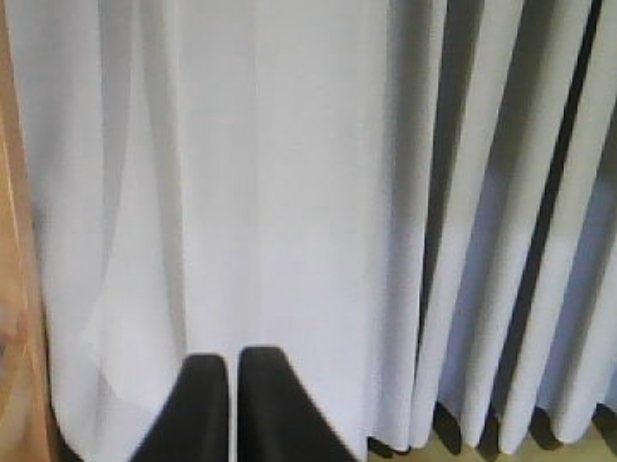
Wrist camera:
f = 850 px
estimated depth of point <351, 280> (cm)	104
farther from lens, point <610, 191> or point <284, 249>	point <610, 191>
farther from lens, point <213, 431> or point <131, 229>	point <131, 229>
